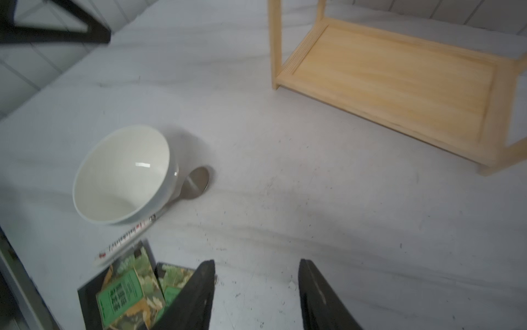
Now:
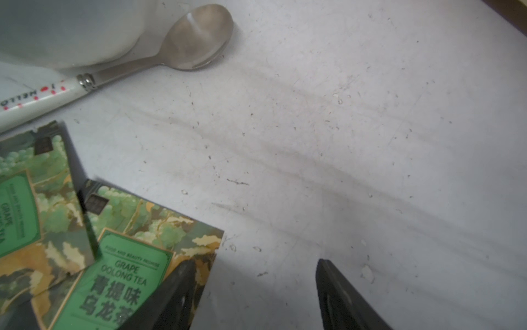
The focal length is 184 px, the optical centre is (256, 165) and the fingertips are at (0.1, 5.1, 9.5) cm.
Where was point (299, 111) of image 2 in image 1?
[248, 204]
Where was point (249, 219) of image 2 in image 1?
[228, 267]
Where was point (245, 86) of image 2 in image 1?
[220, 198]
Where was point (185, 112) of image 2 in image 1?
[194, 219]
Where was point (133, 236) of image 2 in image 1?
[177, 286]
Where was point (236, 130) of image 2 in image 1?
[218, 222]
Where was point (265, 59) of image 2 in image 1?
[228, 182]
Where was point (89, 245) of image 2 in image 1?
[162, 296]
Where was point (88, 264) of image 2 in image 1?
[163, 305]
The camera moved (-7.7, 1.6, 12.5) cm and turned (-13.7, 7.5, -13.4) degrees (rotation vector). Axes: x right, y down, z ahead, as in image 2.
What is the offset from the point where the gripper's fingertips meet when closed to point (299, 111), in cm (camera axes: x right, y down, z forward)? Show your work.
Match in image 1: (248, 204)
Lens distortion: small
With the camera's turn undone = (248, 204) rotated by (13.7, -7.5, 13.4) degrees = (220, 154)
Disparity in x = 220 - 299 = -79 px
Pixels from centre = 220 - 256 = -36 px
Depth = (focal length * move right - pixels from centre * move ahead) / disparity = (184 * (-7.7) - (-36) * 12.5) / (-79) = (-1416.8 - (-450)) / (-79) = -966.8 / (-79) = 12.2 cm
Right of the camera: about 2.9 cm
Down from the camera: about -3.3 cm
Offset = (right, down, depth) - fingertips = (2.9, -3.3, 12.2) - (0.1, 5.1, 9.5) = (2.8, -8.4, 2.7) cm
Between the fingers? no
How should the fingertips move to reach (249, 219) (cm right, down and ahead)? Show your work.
Match in image 1: (228, 267)
Lens distortion: small
With the camera's turn undone = (228, 267) rotated by (13.7, -7.5, 13.4) degrees = (190, 207)
Disparity in x = 190 - 249 = -59 px
Pixels from centre = 190 - 256 = -66 px
Depth = (focal length * move right - pixels from centre * move ahead) / disparity = (184 * (-7.7) - (-66) * 12.5) / (-59) = (-1416.8 - (-825)) / (-59) = -591.8 / (-59) = 10.0 cm
Right of the camera: about -0.4 cm
Down from the camera: about 2.8 cm
Offset = (right, down, depth) - fingertips = (-0.4, 2.8, 10.0) - (0.1, 5.1, 9.5) = (-0.5, -2.3, 0.5) cm
Between the fingers? no
